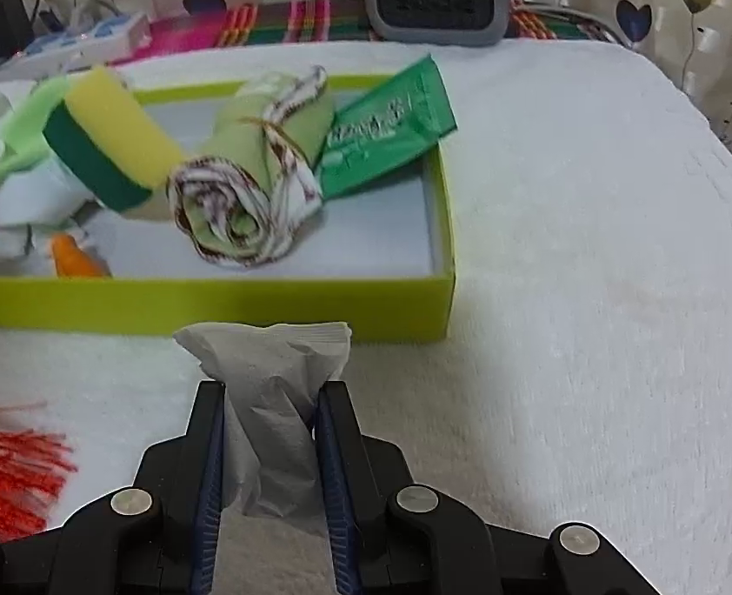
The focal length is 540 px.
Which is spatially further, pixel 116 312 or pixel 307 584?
pixel 116 312

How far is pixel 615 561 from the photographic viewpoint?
0.068 metres

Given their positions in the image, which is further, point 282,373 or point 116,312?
point 116,312

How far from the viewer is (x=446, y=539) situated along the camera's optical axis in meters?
0.073

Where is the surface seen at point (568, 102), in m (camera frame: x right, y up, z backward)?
(0.136, 0.122, -0.314)

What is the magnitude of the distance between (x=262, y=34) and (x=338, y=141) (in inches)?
10.77

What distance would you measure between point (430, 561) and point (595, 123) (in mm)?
299

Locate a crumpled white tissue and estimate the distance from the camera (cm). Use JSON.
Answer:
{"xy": [270, 377], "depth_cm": 11.3}

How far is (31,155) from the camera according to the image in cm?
20.6

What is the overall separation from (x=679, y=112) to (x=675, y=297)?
0.602ft

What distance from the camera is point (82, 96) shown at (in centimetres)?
17.0

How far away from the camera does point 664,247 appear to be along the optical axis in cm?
22.5

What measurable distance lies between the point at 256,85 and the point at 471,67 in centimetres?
17.1

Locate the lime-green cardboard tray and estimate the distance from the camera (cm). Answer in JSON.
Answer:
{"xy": [183, 303], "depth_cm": 17.5}

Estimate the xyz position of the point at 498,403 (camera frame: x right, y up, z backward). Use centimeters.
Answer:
(4.6, -3.6, -17.6)

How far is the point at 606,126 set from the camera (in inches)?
11.65

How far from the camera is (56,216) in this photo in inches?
8.26

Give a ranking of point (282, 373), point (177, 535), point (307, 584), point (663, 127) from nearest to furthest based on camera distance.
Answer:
1. point (177, 535)
2. point (282, 373)
3. point (307, 584)
4. point (663, 127)

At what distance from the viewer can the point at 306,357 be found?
0.118 meters
